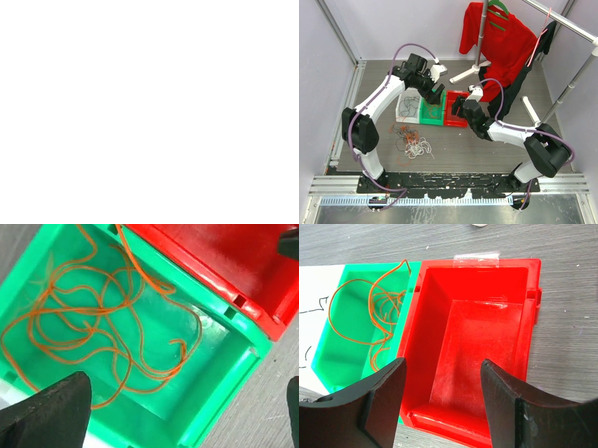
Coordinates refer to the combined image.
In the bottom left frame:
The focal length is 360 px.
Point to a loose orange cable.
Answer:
(90, 312)

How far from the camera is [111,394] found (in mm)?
300

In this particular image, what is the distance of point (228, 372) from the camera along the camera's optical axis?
272mm

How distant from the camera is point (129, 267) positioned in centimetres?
29.4

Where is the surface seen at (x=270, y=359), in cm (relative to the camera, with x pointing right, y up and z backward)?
(10.8, -2.1, -31.4)

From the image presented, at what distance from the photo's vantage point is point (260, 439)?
32.6cm

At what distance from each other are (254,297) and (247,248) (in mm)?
41

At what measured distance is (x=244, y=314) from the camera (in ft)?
0.768

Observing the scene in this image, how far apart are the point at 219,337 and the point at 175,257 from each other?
0.106 meters

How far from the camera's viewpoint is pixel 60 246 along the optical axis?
0.787 ft

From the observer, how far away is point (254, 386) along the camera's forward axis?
318 millimetres

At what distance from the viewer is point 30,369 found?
0.251 metres

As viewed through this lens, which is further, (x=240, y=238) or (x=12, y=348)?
(x=240, y=238)

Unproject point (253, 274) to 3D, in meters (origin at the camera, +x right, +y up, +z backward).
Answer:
(0.088, 0.052, -0.299)

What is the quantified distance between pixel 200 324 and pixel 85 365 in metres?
0.101

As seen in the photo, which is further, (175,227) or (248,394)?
(248,394)

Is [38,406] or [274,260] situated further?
[274,260]

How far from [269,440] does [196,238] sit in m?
0.195
